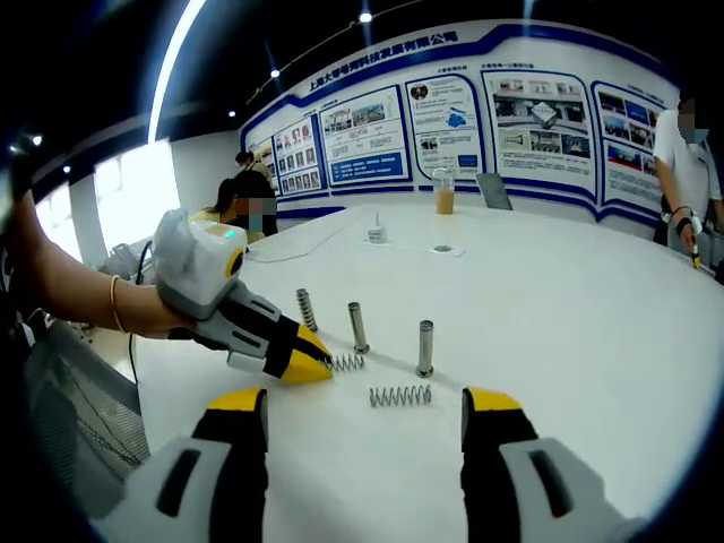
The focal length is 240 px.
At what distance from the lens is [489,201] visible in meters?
0.98

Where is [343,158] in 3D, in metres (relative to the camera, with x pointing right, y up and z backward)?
(-0.277, 1.467, -2.617)

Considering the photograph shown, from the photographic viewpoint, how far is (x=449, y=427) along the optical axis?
151mm

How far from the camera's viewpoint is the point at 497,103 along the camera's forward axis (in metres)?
1.36

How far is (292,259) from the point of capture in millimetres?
569

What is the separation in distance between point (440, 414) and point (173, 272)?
0.23 m

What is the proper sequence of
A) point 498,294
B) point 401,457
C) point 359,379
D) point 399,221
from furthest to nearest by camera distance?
1. point 399,221
2. point 498,294
3. point 359,379
4. point 401,457

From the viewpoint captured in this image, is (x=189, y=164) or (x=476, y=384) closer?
(x=476, y=384)

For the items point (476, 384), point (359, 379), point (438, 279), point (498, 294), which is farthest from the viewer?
point (438, 279)

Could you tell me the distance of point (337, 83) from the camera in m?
2.11

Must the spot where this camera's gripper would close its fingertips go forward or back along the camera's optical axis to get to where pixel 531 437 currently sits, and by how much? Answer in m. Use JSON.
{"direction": "back", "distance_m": 0.078}

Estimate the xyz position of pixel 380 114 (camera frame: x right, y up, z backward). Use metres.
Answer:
(0.152, 1.731, -2.060)

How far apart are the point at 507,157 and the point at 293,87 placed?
9.802 feet

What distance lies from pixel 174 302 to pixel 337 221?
832mm

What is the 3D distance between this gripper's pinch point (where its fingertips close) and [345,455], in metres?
0.07

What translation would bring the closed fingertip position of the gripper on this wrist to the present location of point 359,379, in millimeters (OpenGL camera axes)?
(-11, -33, -88)

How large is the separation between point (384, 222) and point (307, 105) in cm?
288.7

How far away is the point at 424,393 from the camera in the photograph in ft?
0.59

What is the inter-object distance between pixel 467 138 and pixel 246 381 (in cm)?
225.4

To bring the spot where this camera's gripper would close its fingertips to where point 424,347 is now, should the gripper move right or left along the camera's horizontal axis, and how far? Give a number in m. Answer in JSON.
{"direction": "right", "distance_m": 0.045}

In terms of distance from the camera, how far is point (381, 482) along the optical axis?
118mm

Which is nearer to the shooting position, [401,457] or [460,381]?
[401,457]

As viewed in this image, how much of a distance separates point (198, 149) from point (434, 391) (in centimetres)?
519.0

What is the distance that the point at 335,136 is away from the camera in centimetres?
252.5

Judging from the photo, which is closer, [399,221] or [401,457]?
[401,457]

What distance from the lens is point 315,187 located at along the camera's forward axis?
3.12 metres

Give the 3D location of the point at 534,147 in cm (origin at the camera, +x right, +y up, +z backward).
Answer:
(138.2, 108.7, -136.1)
